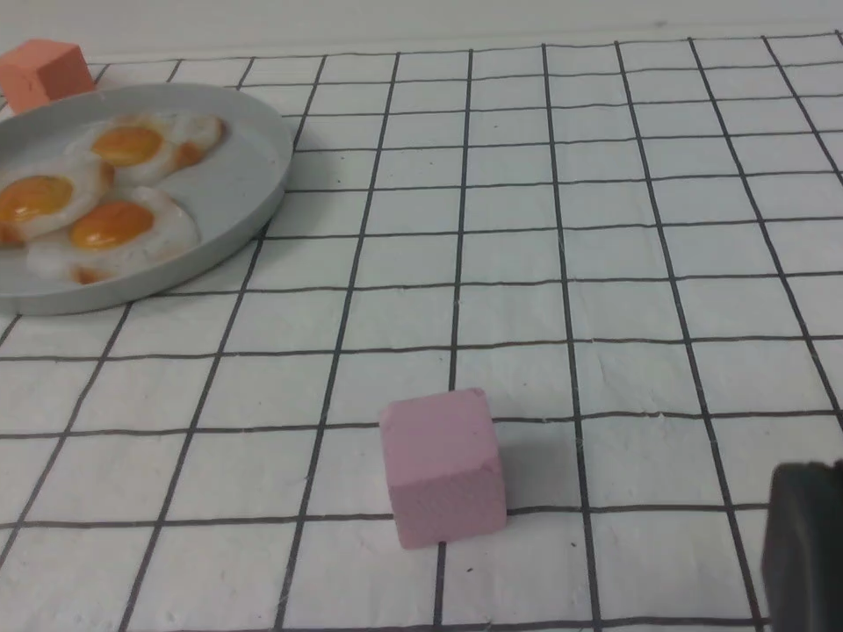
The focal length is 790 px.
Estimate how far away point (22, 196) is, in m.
0.387
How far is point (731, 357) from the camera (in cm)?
31.9
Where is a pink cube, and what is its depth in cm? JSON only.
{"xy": [435, 428], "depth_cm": 24.9}
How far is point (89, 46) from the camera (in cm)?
55.1
